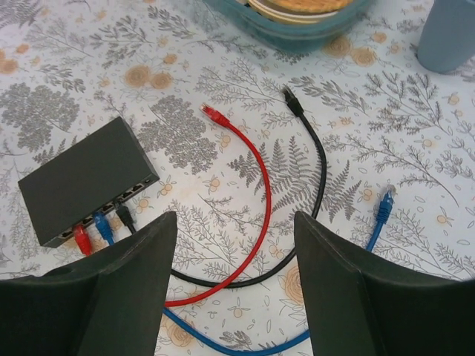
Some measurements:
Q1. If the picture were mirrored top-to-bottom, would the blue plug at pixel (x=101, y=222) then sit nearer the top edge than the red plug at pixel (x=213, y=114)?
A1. yes

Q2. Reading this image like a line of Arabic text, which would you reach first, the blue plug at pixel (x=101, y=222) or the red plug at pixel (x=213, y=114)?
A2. the red plug

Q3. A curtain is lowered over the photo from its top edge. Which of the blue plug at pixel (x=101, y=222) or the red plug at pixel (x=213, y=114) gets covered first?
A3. the red plug

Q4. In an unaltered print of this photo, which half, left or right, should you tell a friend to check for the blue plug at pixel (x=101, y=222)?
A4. left

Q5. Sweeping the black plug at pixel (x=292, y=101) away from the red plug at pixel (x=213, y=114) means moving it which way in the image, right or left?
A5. right

